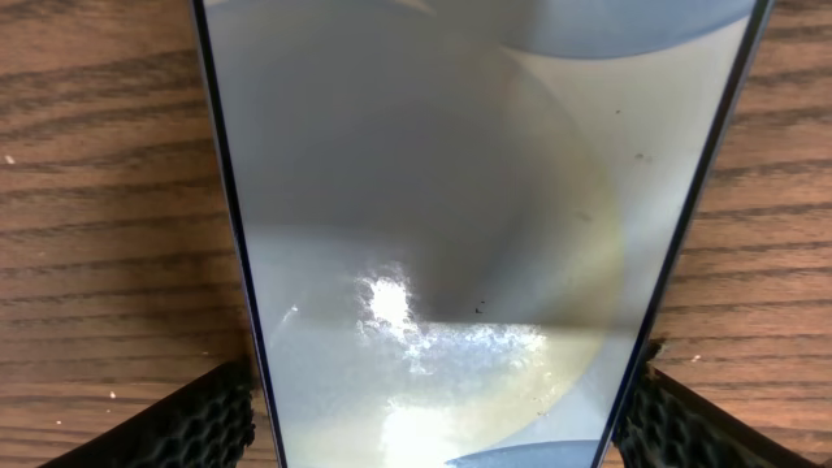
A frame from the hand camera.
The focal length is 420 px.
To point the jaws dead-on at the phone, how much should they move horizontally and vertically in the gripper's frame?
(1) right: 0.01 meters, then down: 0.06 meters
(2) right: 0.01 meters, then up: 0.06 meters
2
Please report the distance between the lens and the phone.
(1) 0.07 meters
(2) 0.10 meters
1
